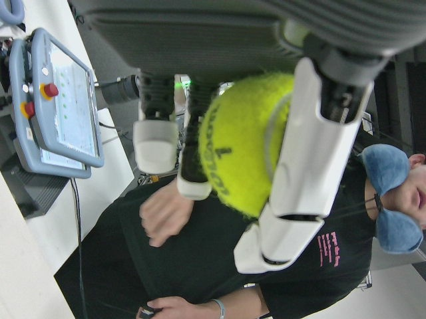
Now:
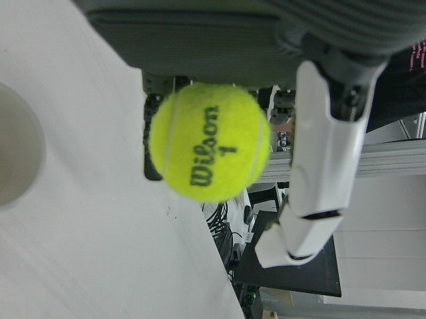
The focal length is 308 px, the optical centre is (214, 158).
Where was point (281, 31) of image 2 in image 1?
on the gripper
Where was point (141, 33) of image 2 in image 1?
on the gripper
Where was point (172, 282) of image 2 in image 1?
out of view
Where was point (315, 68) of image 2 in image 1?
on the gripper
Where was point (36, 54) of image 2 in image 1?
out of view
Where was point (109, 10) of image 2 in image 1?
on the gripper
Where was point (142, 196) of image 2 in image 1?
out of view
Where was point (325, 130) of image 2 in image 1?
moved
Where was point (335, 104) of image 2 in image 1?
on the gripper
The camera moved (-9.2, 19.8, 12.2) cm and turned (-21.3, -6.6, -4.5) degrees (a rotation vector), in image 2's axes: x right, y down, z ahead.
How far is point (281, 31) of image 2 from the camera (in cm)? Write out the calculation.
In image 1: it moves with the camera, so can't triangulate
Estimated depth ≈ 7.7 cm
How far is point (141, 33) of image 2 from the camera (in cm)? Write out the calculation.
In image 1: it moves with the camera, so can't triangulate
Estimated depth ≈ 8.2 cm
